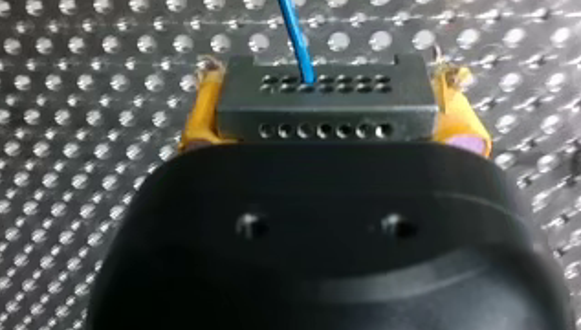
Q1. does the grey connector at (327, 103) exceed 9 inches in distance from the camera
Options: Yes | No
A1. No

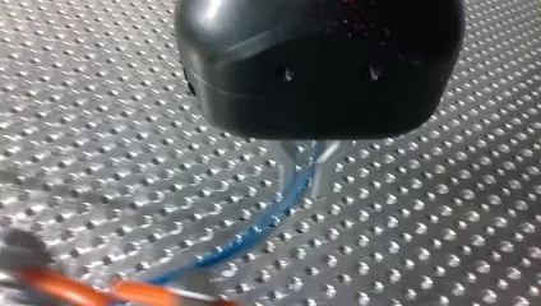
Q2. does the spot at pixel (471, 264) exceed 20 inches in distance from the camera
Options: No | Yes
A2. No

